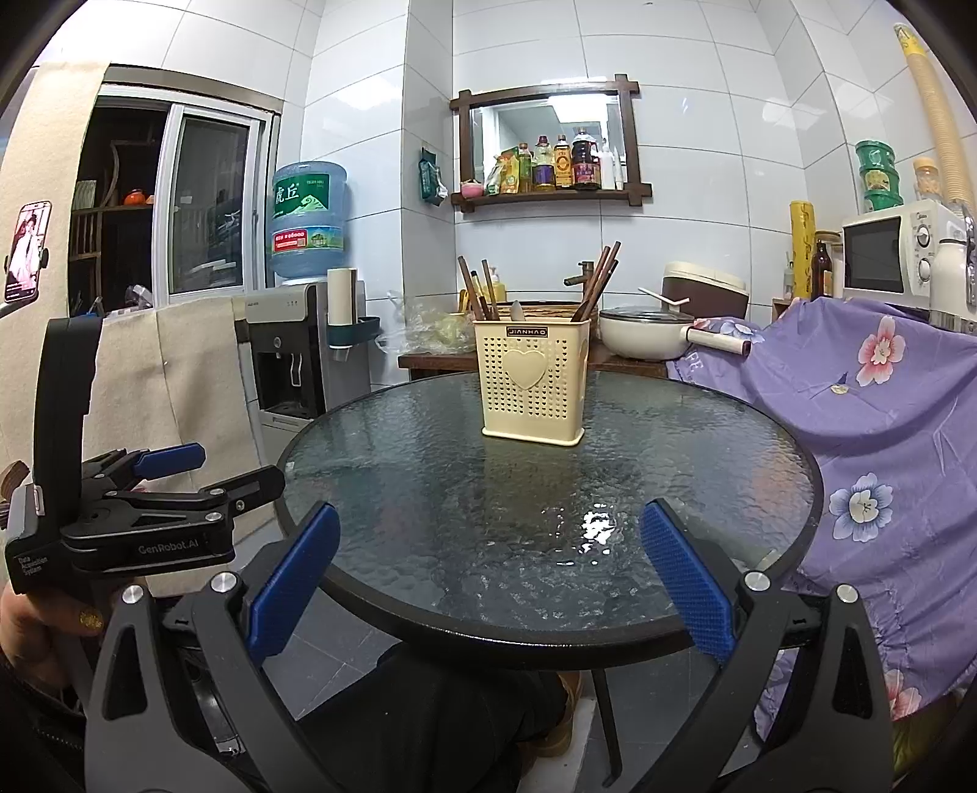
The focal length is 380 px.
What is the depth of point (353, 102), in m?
1.024
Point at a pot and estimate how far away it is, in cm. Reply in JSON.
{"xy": [632, 331], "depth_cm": 92.2}
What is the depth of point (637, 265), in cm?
126.2
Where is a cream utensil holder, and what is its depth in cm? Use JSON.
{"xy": [530, 365], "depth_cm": 45.9}
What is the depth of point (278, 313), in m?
0.998
